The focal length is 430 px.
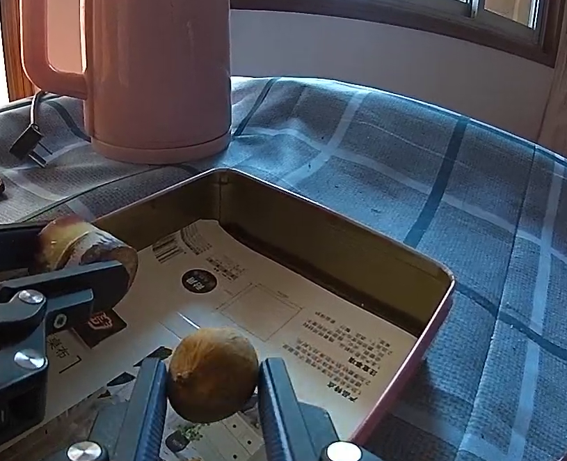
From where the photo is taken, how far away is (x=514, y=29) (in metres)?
1.680

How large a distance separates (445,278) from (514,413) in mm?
79

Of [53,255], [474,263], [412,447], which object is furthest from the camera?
[474,263]

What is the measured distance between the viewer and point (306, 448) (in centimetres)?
8.0

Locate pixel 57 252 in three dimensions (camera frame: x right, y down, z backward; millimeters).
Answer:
(-81, 7, -139)

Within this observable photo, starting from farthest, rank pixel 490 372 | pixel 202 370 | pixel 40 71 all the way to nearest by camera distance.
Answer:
pixel 40 71
pixel 490 372
pixel 202 370

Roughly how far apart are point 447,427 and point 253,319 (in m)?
0.109

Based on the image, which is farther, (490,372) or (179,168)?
(179,168)

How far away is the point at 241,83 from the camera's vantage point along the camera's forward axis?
1.560 ft

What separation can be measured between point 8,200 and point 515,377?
0.360 meters

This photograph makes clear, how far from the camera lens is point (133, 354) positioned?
178mm

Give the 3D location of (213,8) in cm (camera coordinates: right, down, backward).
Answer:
(-5.2, -19.1, -32.7)

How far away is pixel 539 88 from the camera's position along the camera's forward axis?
1.876m

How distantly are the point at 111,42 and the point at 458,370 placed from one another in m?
0.342

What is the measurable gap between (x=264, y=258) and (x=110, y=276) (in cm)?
12.5

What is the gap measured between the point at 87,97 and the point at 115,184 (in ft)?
0.360

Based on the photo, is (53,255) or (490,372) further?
(490,372)

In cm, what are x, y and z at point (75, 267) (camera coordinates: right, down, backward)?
(-6.8, 1.2, -12.9)

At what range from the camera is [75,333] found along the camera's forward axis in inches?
7.06

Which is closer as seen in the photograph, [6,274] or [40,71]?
[6,274]

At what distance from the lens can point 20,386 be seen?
73mm

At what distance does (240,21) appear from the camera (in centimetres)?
105.9

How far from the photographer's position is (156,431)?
89mm
